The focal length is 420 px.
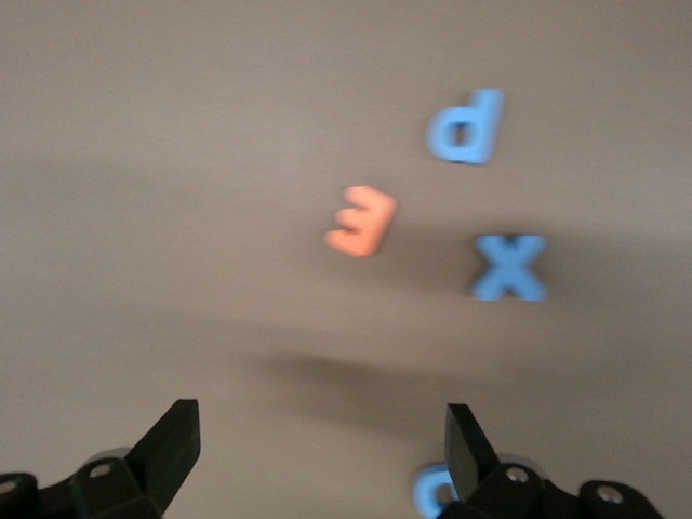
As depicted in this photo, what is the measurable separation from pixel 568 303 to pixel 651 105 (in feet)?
0.315

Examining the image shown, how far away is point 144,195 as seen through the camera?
0.224 metres

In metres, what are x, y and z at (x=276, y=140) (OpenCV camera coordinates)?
(-0.037, -0.062, 0.210)

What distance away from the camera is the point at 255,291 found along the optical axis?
0.223m

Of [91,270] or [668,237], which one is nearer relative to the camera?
[668,237]

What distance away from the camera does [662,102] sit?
185mm

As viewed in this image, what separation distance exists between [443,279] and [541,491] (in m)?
0.120

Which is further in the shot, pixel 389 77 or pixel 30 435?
pixel 30 435

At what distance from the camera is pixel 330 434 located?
23.0 cm

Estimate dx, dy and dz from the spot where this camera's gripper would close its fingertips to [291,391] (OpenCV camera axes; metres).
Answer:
(-0.021, 0.008, 0.065)

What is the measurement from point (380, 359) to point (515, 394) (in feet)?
0.233

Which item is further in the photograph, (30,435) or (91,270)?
(30,435)

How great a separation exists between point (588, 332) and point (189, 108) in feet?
0.751

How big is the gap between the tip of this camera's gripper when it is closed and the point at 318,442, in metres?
0.077

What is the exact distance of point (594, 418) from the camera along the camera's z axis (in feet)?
0.687

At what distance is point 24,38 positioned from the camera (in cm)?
21.9

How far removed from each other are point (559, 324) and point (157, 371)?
0.716 ft

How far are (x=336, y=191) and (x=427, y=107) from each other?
2.32 inches

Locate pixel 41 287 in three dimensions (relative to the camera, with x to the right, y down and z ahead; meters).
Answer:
(-0.178, 0.013, 0.241)

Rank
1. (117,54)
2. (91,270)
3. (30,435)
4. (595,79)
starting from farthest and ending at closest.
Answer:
(30,435)
(91,270)
(117,54)
(595,79)

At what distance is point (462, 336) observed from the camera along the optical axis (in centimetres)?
21.2

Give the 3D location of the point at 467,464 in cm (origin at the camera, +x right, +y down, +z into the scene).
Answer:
(3.5, 5.9, 12.2)

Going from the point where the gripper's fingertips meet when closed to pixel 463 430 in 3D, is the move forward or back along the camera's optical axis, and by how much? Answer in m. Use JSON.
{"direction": "back", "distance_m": 0.036}

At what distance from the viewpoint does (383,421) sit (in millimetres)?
225

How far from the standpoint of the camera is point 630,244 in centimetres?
19.5

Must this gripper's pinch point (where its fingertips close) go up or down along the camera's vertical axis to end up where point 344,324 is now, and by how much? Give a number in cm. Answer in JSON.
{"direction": "up", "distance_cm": 3.0}

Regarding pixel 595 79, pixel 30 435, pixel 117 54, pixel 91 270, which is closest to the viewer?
pixel 595 79
